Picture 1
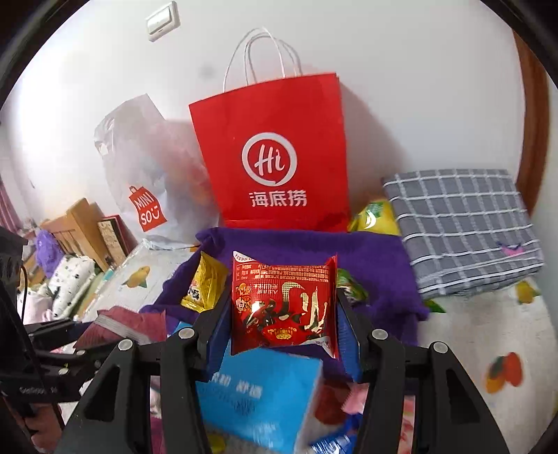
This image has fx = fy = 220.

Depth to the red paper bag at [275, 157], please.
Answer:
11.6 inches
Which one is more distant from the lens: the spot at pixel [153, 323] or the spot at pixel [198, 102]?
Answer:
The spot at pixel [198, 102]
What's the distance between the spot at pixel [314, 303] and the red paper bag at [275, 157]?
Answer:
9.8 inches
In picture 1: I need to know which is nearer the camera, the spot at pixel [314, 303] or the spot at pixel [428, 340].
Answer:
The spot at pixel [314, 303]
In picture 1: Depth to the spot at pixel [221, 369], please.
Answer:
6.1 inches
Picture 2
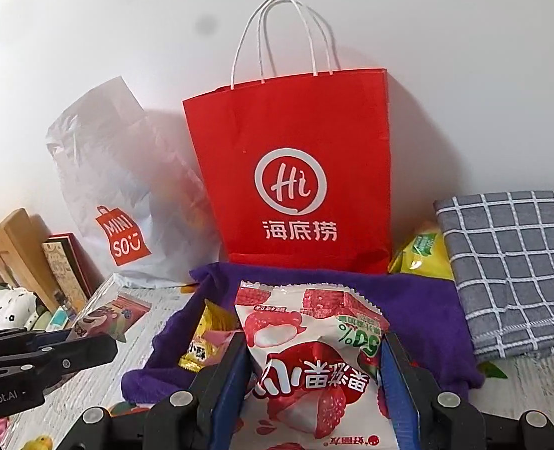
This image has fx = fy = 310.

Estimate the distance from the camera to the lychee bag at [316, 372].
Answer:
3.6 inches
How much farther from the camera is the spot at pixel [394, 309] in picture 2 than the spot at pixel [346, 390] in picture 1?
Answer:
6.6 inches
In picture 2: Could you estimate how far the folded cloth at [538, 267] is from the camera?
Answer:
11.3 inches
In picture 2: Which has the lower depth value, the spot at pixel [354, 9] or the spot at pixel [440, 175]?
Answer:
The spot at pixel [354, 9]
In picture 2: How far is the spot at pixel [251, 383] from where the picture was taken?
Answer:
3.9 inches
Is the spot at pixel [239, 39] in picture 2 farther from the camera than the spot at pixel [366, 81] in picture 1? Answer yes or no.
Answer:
Yes
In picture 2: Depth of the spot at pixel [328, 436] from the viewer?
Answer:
3.2 inches
